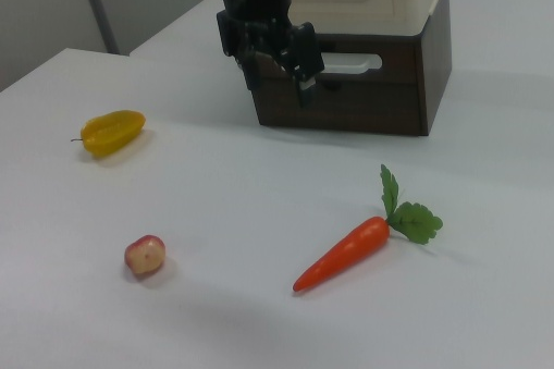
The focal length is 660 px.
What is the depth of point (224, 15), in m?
0.793
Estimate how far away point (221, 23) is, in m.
0.799
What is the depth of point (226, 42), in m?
0.812
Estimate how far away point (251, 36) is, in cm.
76.4
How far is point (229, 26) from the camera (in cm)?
79.7
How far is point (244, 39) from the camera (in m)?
0.770
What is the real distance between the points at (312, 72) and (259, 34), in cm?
8.0
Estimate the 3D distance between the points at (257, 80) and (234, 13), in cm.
12.9
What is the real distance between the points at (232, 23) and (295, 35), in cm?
12.1
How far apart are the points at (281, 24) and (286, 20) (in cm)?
1.0
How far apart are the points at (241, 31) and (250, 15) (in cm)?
6.6
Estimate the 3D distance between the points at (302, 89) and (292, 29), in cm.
7.5
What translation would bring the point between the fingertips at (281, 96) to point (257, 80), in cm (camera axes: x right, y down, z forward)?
-3.3, -2.1, 2.3
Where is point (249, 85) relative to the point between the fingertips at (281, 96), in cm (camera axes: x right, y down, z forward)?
-4.1, -1.4, 1.6
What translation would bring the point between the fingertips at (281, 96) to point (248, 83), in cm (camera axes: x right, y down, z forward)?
-4.2, -1.7, 1.5
